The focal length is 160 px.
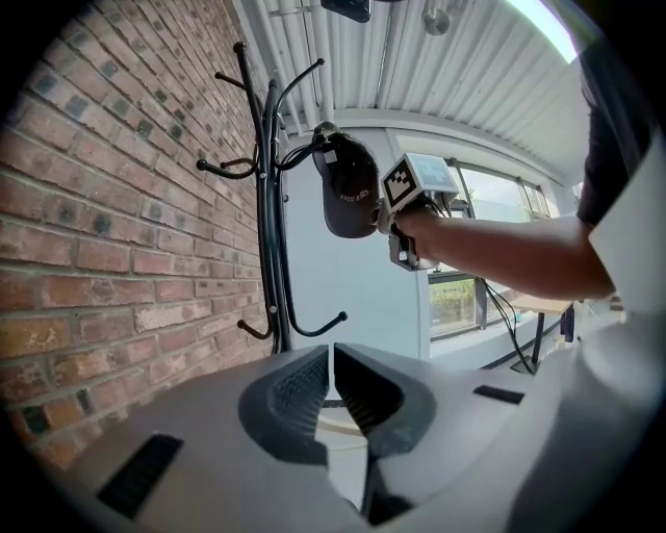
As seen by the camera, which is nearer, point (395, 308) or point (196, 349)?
point (196, 349)

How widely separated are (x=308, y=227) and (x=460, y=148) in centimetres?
225.0

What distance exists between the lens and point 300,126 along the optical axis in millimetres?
1149

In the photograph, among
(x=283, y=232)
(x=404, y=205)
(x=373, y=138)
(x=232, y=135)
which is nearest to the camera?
(x=404, y=205)

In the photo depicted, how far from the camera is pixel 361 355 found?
0.09 m

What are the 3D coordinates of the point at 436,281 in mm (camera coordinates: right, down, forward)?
(1111, 167, 1499)

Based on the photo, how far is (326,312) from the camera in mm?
1246

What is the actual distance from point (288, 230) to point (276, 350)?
1.21 m

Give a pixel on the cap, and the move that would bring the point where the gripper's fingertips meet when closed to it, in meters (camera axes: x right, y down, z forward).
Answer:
(350, 192), offset (0.034, -0.230, 0.242)

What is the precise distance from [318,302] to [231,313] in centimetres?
79.9

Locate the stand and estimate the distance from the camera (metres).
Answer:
(273,229), 0.272 metres

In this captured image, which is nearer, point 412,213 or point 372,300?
point 412,213

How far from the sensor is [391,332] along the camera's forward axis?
120.9 centimetres

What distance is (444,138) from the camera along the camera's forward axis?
1.38 m

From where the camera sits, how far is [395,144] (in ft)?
4.50

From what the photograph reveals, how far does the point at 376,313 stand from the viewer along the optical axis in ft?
4.03

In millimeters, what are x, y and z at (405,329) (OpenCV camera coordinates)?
(614, 538, 1207)

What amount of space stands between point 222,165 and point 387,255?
1.22m

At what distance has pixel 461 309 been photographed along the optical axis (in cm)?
154.5
